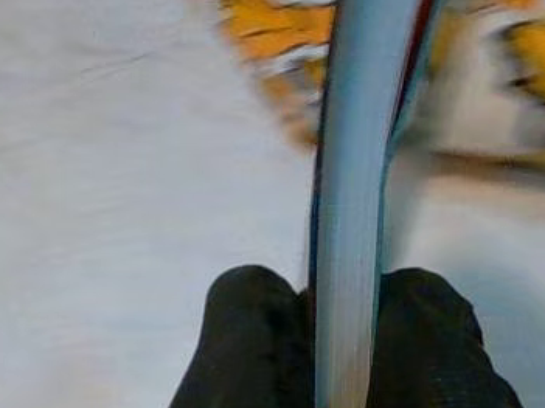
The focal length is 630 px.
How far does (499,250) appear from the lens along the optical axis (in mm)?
363

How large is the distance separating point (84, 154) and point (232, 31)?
0.840 ft

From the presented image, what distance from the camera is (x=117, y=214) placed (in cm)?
45.4

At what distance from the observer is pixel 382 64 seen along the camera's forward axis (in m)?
0.065

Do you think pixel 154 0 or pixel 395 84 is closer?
pixel 395 84

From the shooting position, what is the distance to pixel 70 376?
1.099ft

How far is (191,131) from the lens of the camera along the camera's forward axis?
0.540 metres

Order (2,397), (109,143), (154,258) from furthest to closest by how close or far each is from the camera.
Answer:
(109,143), (154,258), (2,397)

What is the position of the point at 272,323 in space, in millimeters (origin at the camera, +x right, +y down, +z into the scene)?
(0, 14, 71)

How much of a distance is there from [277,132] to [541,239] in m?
0.227

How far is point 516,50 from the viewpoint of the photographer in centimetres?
40.1

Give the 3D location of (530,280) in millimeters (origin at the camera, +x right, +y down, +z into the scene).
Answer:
(141, 42, 342)

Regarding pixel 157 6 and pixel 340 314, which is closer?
pixel 340 314

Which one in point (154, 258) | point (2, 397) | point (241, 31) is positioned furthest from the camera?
point (241, 31)

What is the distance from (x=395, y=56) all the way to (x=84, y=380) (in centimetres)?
30.9

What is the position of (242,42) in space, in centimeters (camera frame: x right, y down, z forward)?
(-3.1, -16.8, 67.3)

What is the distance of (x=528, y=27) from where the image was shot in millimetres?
411

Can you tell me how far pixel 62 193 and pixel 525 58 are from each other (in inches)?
13.46

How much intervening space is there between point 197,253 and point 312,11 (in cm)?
40.5

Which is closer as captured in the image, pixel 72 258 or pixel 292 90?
pixel 72 258

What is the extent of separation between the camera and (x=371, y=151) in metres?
0.067

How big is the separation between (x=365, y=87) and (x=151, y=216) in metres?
0.392

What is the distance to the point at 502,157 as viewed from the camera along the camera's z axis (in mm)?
401
